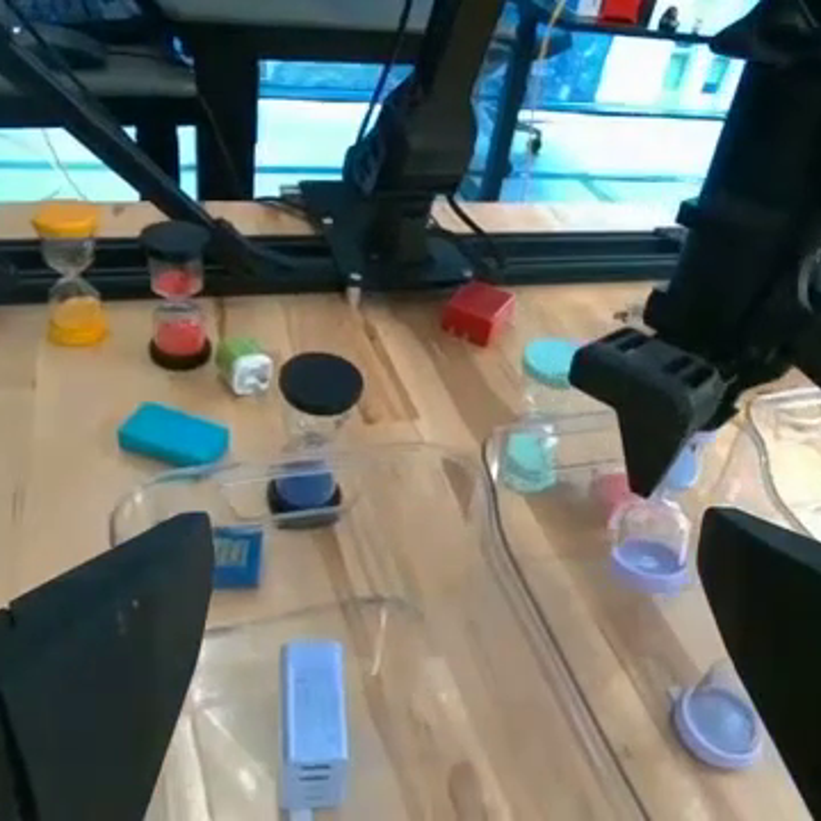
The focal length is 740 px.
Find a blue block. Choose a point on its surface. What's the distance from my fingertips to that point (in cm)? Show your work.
Where the fingertips would meet: pixel (474, 537), depth ≈ 10.9 cm
Blue block: pixel (167, 434), depth ≈ 47.6 cm
Ahead = object depth − fingertip depth = 47.6 − 10.9 = 36.7 cm
Right of the fingertips ≈ -16.3 cm
Down from the fingertips ≈ -0.4 cm
Straight-line distance = √(ahead² + right² + down²) = √(36.7² + (-16.3)² + (-0.4)²) = 40.2 cm
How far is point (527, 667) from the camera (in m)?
0.398
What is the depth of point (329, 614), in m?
0.406
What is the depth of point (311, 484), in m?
0.461
